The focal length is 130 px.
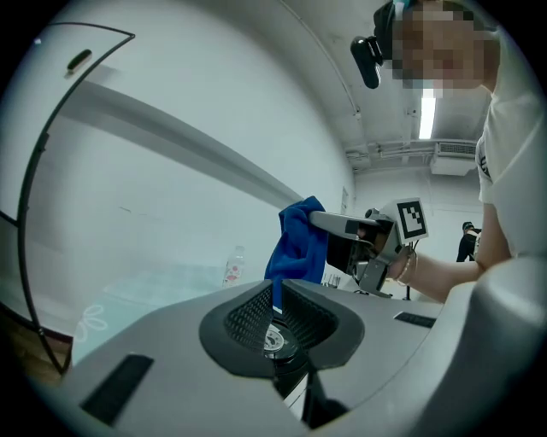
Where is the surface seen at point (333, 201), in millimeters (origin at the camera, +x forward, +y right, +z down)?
(1859, 903, -242)

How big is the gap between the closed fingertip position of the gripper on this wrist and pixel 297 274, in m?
0.053

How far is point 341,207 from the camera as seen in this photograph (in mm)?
2155

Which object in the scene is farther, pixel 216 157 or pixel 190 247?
pixel 216 157

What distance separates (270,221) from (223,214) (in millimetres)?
437

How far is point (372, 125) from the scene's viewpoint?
1.597 meters

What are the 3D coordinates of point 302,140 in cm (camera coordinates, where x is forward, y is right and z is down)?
(118.3, 28.0, -78.8)

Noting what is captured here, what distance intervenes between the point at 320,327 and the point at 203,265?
87.7cm

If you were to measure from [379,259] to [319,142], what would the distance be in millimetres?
1722

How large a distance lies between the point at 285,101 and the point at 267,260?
1.524 meters

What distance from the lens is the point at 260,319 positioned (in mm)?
81

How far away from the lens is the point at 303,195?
48.59 inches

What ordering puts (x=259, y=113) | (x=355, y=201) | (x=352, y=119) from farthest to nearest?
(x=355, y=201) > (x=352, y=119) > (x=259, y=113)

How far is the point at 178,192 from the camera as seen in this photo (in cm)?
62.7

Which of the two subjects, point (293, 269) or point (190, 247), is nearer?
point (293, 269)

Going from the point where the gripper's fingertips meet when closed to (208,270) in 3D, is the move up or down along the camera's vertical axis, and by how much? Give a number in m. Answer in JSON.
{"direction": "down", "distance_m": 0.269}

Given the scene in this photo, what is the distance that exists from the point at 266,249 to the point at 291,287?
1059 mm

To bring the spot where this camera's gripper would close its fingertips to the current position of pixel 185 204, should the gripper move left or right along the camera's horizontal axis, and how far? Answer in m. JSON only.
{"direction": "left", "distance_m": 0.523}

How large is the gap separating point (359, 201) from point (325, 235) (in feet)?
10.544

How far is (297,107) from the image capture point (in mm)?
1106

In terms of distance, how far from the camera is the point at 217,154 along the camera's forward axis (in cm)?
75.5

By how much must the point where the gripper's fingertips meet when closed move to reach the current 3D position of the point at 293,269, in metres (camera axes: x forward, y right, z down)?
(0.046, 0.016, 0.012)

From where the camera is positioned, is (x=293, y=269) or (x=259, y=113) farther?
(x=259, y=113)

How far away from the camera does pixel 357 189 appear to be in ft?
9.186

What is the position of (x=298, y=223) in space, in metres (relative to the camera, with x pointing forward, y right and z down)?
(0.181, 0.034, 0.008)

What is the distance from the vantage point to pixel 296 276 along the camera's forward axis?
0.508 feet

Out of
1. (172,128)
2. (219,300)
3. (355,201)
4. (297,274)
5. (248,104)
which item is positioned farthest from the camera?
(355,201)
